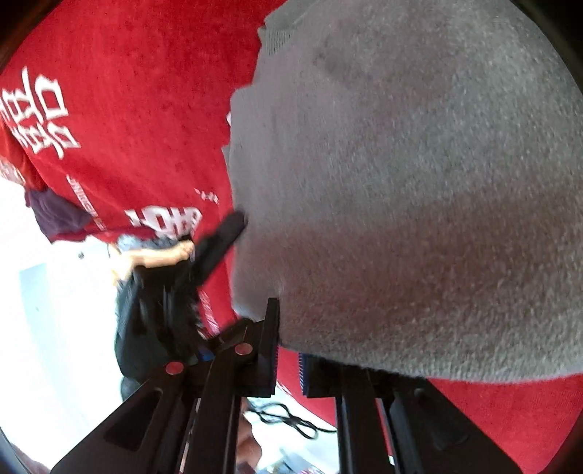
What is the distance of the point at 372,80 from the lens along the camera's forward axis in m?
0.084

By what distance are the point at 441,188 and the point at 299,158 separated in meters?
0.096

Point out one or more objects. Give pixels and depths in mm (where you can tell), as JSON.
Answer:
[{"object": "garment", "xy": [419, 201], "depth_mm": 78}, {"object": "red cloth", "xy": [139, 120], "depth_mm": 246}, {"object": "white floor", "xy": [54, 328]}, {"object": "dark purple cloth", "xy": [58, 214]}, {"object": "black cable", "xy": [292, 419]}]

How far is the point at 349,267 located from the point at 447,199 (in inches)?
2.27

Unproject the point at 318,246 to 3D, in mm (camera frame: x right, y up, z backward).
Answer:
(18, 0, -130)

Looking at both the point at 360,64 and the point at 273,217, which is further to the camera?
the point at 273,217

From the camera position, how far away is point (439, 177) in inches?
2.70

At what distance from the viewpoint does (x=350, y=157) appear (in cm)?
10.6

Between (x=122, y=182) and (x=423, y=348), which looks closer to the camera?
(x=423, y=348)

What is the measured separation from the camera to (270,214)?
176 millimetres

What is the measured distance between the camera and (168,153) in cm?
34.1

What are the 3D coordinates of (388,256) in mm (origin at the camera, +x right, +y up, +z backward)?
(44, -4, -92)

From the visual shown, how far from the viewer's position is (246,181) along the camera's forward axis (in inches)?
8.57

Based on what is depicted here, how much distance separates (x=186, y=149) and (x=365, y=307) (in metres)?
0.375

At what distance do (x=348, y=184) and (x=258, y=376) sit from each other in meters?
0.097

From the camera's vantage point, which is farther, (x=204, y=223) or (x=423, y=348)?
(x=204, y=223)

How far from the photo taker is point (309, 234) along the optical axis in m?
0.137

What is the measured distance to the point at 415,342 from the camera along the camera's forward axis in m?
0.068
